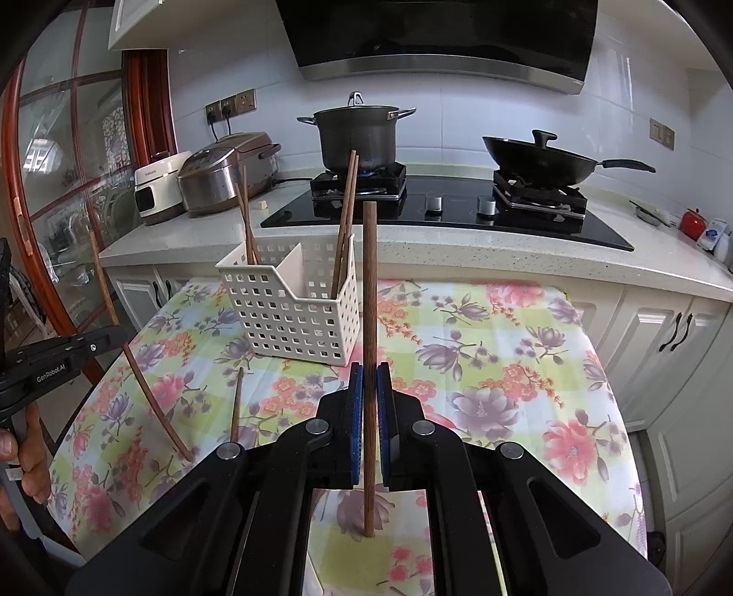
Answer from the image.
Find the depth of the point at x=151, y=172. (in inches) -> 26.4 in
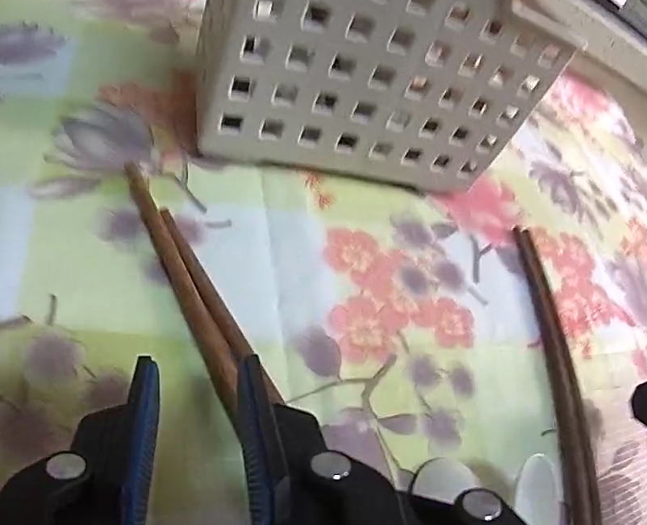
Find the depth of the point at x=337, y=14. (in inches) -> 6.1 in
